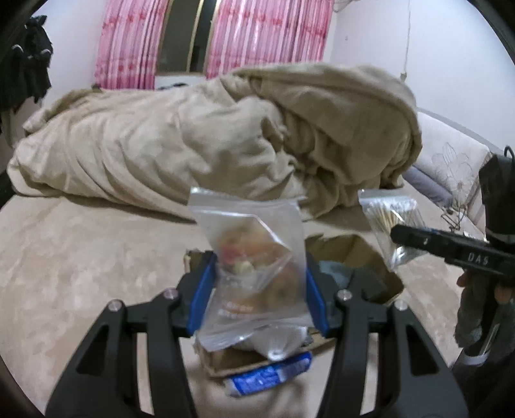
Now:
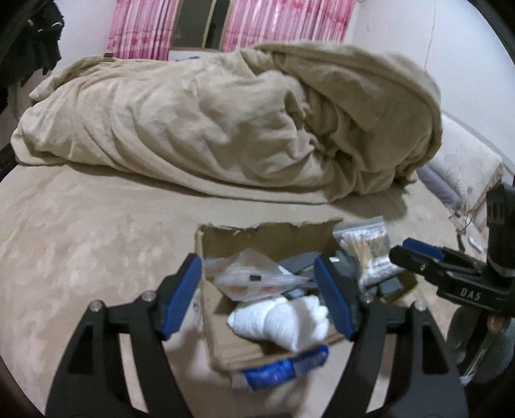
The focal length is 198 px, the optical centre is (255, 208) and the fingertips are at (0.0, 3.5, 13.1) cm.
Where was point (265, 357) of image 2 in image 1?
[250, 363]
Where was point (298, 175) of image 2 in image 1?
[280, 196]
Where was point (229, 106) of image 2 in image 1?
[210, 137]
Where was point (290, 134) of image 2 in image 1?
[268, 158]
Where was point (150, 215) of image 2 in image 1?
[144, 244]
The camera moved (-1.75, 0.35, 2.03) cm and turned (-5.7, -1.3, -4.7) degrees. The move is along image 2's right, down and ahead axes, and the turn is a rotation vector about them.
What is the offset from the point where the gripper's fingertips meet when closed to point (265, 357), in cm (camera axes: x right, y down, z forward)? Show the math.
In image 1: (250, 363)
Lens distortion: too large to triangulate
Depth ≈ 14.8 cm
Right of the camera ≈ 0.9 cm
Down from the camera ≈ 14.1 cm
From the fingertips = (right, down, depth) - fingertips = (0.9, 14.1, 14.8) - (0.0, 3.5, 13.1) = (0.9, 10.6, 1.7) cm
Would the fingertips close on that exact spot? no
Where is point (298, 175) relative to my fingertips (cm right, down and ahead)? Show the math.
In image 1: (280, 196)
Lens distortion: too large to triangulate
Depth ≈ 34.0 cm
Right of the camera ≈ 7.5 cm
Down from the camera ≈ -5.8 cm
From the fingertips = (right, down, depth) - fingertips = (7.5, -5.8, 34.0) - (0.0, 3.5, 13.1) = (7.5, -9.3, 20.9) cm
Would the fingertips close on that exact spot? no
